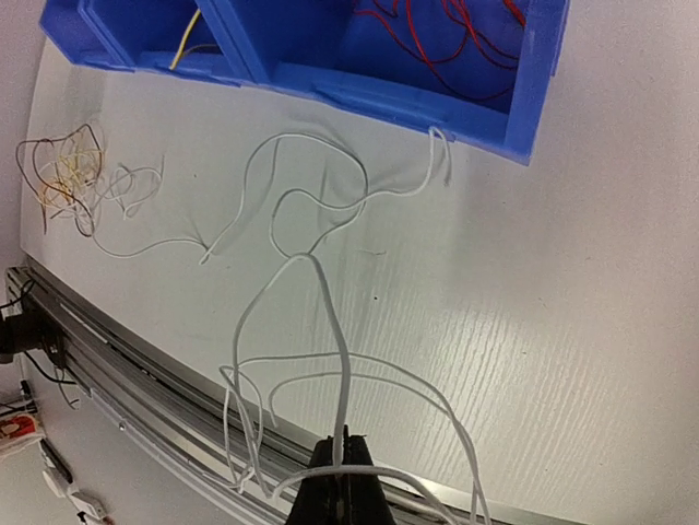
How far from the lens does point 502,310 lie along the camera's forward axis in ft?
0.660

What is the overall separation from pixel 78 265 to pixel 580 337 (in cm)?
54.9

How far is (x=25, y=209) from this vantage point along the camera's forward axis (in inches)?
20.67

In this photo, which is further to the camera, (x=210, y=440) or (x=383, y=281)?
(x=210, y=440)

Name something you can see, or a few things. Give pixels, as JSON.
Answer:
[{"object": "white cable", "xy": [328, 306]}]

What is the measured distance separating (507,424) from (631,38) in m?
0.247

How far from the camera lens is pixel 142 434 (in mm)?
366

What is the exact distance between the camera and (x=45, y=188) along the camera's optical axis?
1.530 feet

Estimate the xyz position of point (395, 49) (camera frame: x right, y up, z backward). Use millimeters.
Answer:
(34, 134, -208)

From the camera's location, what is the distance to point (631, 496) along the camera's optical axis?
0.543 feet

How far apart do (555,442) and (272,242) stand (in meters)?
0.236

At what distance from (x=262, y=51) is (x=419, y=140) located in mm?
103

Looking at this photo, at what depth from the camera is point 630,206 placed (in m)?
0.161

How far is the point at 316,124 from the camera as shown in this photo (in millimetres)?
241

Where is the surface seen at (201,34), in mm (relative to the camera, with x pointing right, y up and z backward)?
(-125, 203, -276)

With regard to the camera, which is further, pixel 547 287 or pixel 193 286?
pixel 193 286

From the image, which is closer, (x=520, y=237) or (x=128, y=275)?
(x=520, y=237)

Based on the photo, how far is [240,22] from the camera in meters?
0.152
